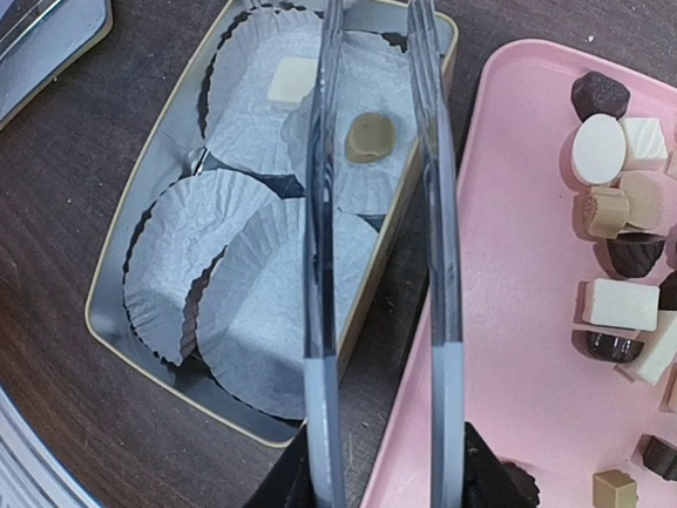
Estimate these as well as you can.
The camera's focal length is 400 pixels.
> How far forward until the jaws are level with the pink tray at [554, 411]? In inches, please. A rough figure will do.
Around 2 in forward.
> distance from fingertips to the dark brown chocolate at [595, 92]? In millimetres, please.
183 mm from the fingertips.
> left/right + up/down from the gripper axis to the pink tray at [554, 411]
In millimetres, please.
The sideways and vertical offset from the gripper's axis to the pink tray at [554, 411] is 81 mm to the right and 60 mm down.
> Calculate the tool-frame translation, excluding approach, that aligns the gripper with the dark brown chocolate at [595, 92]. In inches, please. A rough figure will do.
You'd move 4 in to the right and 3 in up.
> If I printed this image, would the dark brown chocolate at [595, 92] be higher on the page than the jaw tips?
Yes.
